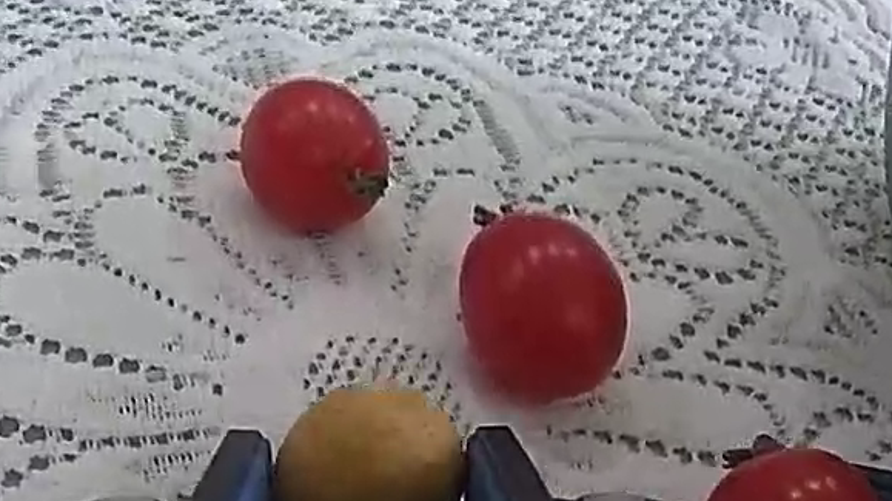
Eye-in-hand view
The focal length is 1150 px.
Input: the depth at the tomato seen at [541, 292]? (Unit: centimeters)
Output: 19.7 cm
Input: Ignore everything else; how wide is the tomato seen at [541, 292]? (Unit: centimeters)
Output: 3.0 cm
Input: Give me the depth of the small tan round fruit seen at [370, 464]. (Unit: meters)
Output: 0.145 m
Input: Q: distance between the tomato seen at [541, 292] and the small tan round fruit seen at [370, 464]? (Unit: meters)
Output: 0.063 m
